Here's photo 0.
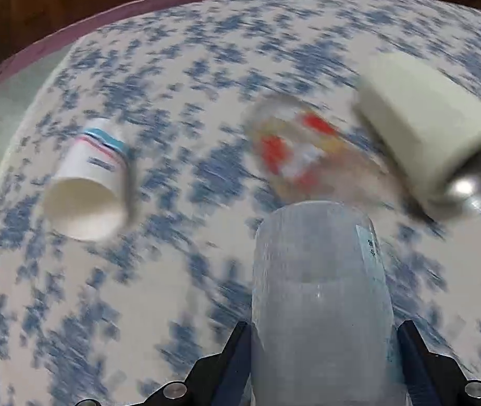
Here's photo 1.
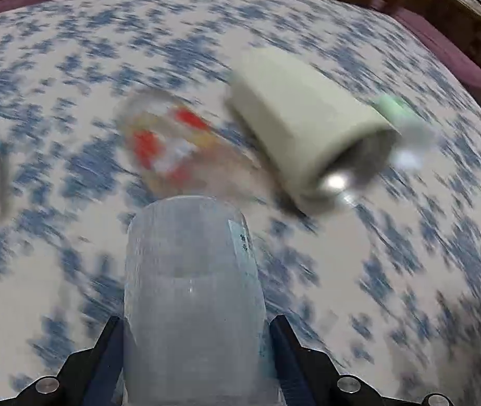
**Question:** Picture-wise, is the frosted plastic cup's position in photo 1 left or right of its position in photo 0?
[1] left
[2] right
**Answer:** 1

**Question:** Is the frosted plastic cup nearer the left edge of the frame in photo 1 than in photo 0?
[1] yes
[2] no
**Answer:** 1

